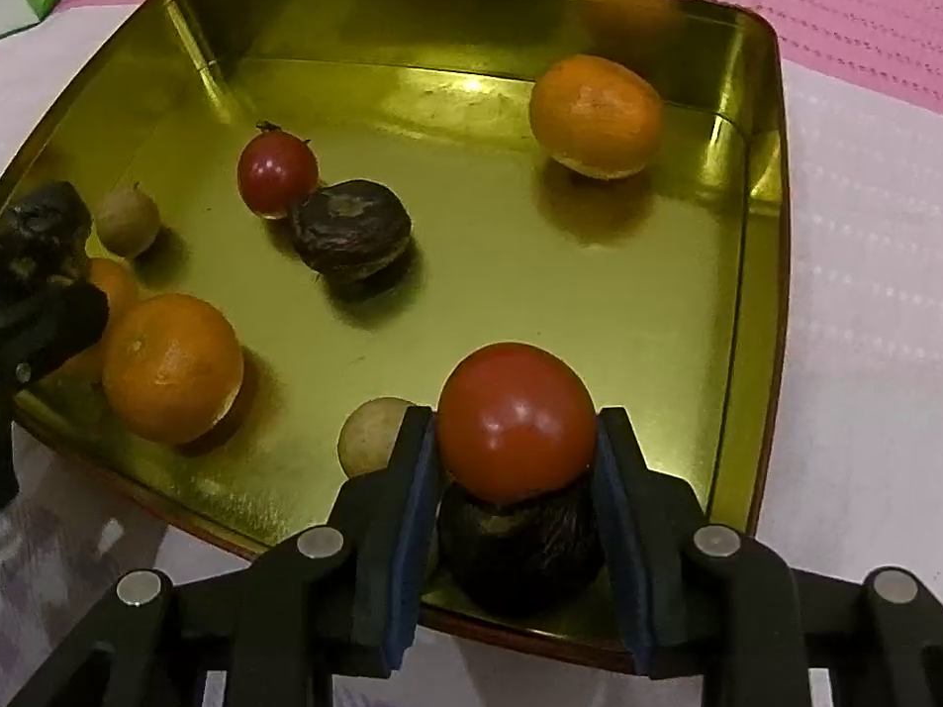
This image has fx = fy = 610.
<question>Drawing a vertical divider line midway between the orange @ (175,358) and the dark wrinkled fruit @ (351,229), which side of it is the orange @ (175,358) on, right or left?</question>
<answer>Left</answer>
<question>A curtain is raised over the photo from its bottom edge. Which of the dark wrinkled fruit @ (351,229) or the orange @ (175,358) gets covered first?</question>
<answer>The orange</answer>
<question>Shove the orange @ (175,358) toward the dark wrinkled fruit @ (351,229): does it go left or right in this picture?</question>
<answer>Right</answer>
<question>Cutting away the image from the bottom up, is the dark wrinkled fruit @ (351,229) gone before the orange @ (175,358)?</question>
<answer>No</answer>
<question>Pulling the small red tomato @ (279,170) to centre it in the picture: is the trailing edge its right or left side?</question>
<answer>Left</answer>
